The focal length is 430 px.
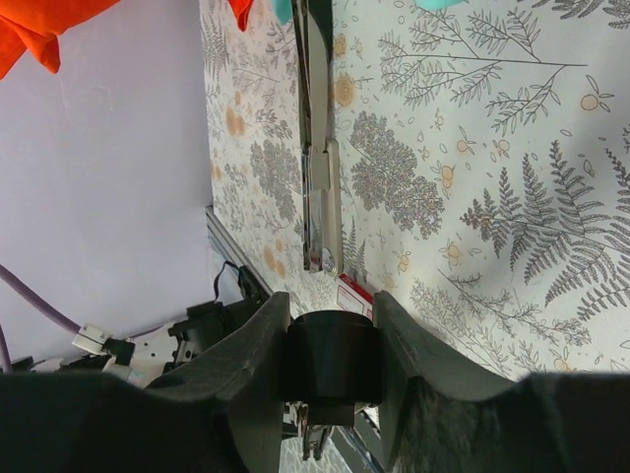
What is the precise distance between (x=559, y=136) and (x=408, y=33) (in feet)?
0.460

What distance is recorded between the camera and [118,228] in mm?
840

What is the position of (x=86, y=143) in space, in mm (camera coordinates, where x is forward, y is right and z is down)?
(733, -384, -156)

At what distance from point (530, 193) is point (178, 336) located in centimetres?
52.2

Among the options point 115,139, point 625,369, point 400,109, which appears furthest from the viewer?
point 115,139

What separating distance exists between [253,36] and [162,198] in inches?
16.83

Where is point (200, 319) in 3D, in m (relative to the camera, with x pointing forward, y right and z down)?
(0.628, -0.167, 0.122)

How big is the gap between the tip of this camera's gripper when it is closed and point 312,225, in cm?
30.4

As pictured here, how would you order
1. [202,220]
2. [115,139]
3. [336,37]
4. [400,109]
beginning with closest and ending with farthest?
[400,109] → [336,37] → [115,139] → [202,220]

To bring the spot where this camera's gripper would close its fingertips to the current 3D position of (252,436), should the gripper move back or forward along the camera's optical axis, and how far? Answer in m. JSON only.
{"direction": "back", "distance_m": 0.090}

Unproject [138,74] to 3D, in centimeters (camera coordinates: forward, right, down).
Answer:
(71.9, -29.2, -26.8)

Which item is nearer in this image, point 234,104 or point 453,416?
point 453,416

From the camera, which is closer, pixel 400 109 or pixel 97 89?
pixel 400 109

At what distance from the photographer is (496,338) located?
301mm

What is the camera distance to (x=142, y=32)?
689 mm

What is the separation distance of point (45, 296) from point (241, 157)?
0.497 metres

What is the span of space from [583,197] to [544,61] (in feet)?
0.254

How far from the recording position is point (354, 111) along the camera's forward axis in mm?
387

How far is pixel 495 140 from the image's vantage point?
0.265m

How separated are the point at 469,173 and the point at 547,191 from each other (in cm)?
5.9

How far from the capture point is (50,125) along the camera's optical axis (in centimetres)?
69.5

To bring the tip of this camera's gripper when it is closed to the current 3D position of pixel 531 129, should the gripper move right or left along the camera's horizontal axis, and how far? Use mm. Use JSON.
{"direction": "right", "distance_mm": 120}

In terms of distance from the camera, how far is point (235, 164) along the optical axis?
2.264 ft

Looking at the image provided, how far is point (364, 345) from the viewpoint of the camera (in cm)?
12.0

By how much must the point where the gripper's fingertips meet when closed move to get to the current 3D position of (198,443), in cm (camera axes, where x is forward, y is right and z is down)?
(-10.1, -2.0, 0.3)

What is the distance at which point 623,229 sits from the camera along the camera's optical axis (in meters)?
0.210

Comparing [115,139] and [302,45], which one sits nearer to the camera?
[302,45]
